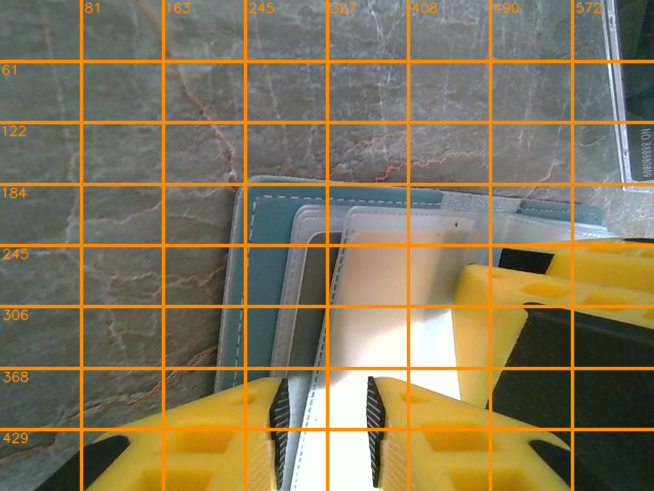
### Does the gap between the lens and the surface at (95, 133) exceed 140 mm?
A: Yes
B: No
B

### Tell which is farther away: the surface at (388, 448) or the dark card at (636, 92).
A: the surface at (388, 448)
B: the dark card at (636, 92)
B

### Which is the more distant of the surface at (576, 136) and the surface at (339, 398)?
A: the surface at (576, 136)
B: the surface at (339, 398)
A

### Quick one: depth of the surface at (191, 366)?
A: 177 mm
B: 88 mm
B

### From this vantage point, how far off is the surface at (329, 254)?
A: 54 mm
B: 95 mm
B

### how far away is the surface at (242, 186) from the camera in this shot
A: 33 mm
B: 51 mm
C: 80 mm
C

